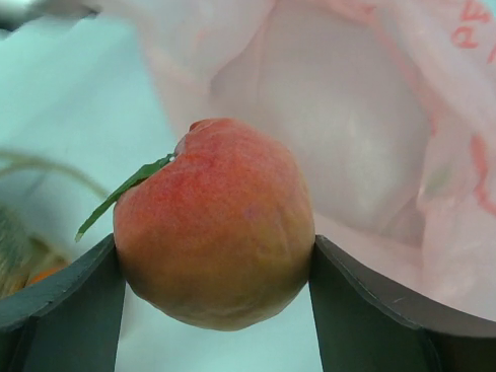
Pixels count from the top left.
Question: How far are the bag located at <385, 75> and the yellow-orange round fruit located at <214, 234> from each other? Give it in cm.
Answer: Roughly 33.8 cm.

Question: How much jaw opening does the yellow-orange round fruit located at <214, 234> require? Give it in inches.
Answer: It measures about 2.7 in.

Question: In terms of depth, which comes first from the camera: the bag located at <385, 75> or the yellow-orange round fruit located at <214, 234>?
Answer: The yellow-orange round fruit sits closer.

